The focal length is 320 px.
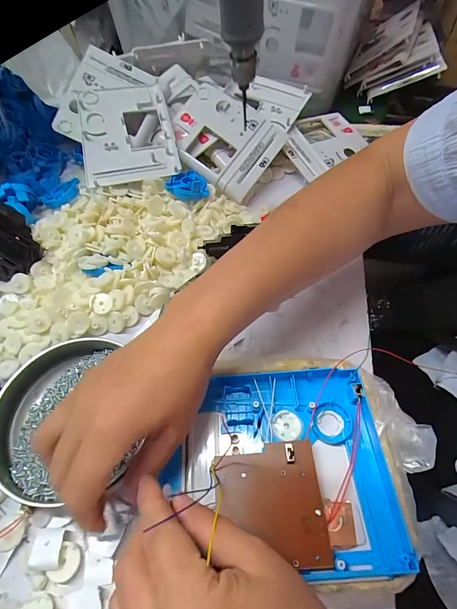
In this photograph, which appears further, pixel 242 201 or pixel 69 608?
pixel 242 201

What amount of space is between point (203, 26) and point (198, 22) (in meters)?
0.01

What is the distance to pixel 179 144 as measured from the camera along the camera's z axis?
0.44 metres

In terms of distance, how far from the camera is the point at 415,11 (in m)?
0.57

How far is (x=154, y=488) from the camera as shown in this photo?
0.19 m

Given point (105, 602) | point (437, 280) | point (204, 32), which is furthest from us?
point (437, 280)

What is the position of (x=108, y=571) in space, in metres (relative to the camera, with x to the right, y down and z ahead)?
(-0.087, 0.194, 0.231)

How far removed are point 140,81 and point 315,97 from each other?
0.30 metres

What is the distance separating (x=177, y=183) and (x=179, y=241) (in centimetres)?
8.5

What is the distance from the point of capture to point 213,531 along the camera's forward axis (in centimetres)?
17.2

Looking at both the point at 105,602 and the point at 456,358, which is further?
the point at 456,358

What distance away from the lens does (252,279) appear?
225 millimetres

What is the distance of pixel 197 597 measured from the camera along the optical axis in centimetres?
13.4

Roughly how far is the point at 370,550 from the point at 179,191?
0.40 meters

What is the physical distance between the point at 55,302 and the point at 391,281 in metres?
0.78

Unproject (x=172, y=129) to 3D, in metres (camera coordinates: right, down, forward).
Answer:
(-0.075, -0.238, 0.431)

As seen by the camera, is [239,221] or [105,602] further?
[239,221]

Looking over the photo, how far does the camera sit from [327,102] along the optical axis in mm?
594

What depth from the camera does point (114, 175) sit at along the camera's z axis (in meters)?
0.41

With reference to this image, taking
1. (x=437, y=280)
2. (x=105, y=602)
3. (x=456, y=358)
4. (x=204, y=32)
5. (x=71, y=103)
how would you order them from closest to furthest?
1. (x=105, y=602)
2. (x=456, y=358)
3. (x=71, y=103)
4. (x=204, y=32)
5. (x=437, y=280)

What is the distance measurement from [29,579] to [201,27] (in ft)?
2.40

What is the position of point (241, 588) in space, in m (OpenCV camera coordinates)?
(0.006, 0.125, 0.140)

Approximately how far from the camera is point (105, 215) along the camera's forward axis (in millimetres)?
395
